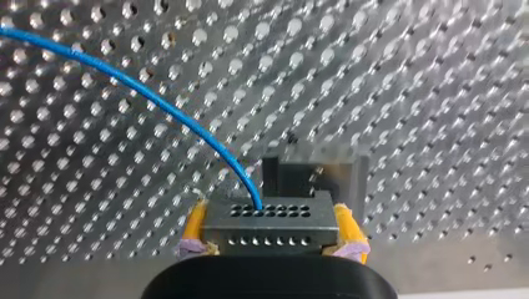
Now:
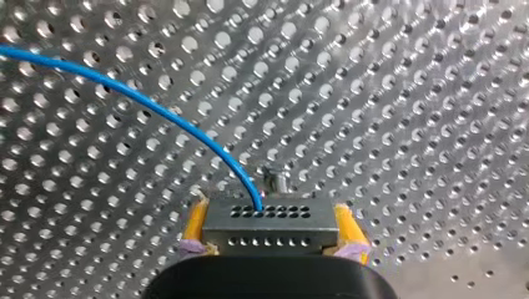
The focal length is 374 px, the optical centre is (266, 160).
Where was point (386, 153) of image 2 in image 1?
[413, 123]
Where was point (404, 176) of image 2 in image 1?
[430, 148]
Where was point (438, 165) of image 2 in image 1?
[466, 138]
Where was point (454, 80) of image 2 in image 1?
[489, 49]
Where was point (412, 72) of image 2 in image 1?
[446, 39]
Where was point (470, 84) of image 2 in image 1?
[505, 54]
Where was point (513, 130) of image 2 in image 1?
out of view
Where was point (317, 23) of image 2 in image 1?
out of view
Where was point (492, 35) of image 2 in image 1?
out of view
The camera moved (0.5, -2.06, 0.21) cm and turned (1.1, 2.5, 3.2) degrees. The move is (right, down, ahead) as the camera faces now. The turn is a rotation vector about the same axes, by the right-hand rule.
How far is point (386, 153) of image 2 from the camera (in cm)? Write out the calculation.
In image 1: (413, 123)
Lens distortion: small
With the camera's turn undone = (413, 123) rotated by (-1.1, -2.5, -3.2) degrees = (392, 123)
Disparity in y = 123 − 153 = -30 px
Pixels from centre = 123 − 160 = -37 px
Depth = (focal length × move down − pixels from centre × move ahead) / disparity = (374 × (-2.06) − (-37) × 0.21) / (-30) = (-770.44 − (-7.77)) / (-30) = -762.67 / (-30) = 25.4 cm
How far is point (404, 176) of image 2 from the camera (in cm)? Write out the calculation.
In image 1: (430, 148)
Lens distortion: small
With the camera's turn undone = (430, 148) rotated by (-1.1, -2.5, -3.2) degrees = (410, 147)
Disparity in y = 147 − 176 = -29 px
Pixels from centre = 147 − 160 = -13 px
Depth = (focal length × move down − pixels from centre × move ahead) / disparity = (374 × (-2.06) − (-13) × 0.21) / (-29) = (-770.44 − (-2.73)) / (-29) = -767.71 / (-29) = 26.5 cm
